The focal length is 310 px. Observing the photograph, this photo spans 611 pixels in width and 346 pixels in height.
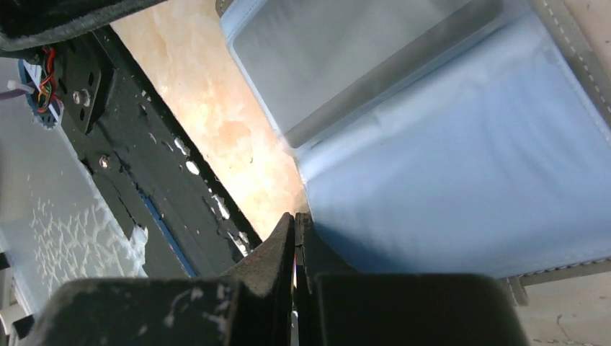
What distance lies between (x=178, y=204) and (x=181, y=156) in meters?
0.034

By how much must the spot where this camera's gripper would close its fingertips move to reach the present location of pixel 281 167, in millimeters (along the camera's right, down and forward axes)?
(-8, -24, 5)

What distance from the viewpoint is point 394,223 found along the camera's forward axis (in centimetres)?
11.2

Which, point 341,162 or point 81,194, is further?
point 81,194

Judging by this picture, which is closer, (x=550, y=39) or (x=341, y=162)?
(x=550, y=39)

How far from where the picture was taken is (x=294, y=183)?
151 mm

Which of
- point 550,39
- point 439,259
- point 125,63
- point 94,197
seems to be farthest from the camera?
point 94,197

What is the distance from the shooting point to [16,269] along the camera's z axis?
489 millimetres

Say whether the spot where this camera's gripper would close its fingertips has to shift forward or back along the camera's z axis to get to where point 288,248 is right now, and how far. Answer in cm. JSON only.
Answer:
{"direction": "back", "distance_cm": 4.7}

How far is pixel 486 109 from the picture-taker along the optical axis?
91 millimetres

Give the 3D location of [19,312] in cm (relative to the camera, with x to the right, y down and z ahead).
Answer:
(-48.9, 23.5, 52.7)

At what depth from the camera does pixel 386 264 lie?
0.117 m

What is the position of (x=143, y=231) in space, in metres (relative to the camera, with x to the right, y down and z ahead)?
(-0.122, 0.042, 0.232)

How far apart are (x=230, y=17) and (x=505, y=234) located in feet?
0.434

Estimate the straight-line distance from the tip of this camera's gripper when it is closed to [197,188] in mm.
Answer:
79

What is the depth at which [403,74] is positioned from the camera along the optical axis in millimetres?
102

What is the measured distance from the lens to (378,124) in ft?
0.370

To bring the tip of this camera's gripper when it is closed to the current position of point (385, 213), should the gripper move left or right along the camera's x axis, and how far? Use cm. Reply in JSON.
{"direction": "right", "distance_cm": 3.3}

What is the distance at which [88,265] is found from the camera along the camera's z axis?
314mm

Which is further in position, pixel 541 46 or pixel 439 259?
pixel 439 259

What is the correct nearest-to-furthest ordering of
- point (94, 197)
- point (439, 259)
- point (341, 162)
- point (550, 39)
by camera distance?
point (550, 39), point (439, 259), point (341, 162), point (94, 197)

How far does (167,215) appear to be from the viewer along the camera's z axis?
217 millimetres

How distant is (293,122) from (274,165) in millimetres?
35

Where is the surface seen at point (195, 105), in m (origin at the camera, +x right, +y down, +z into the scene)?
(-0.064, -0.040, 0.181)

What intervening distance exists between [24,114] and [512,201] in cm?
44.6

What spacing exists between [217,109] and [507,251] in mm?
147

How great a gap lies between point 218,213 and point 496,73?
0.154 meters
